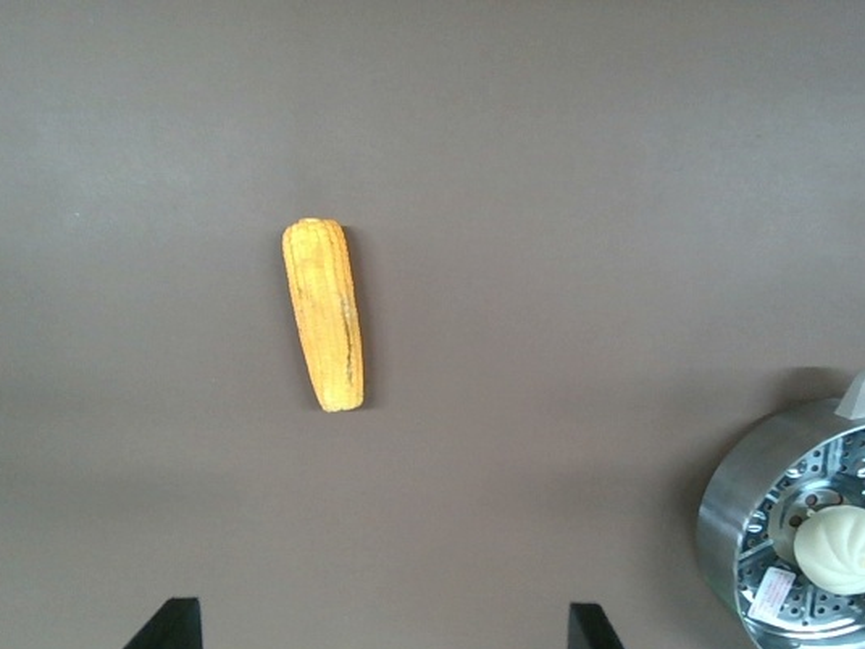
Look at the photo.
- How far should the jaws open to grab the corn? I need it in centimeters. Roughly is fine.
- 5 centimeters
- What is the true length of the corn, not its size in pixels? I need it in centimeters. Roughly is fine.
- 15 centimeters
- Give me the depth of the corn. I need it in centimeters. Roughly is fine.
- 48 centimeters
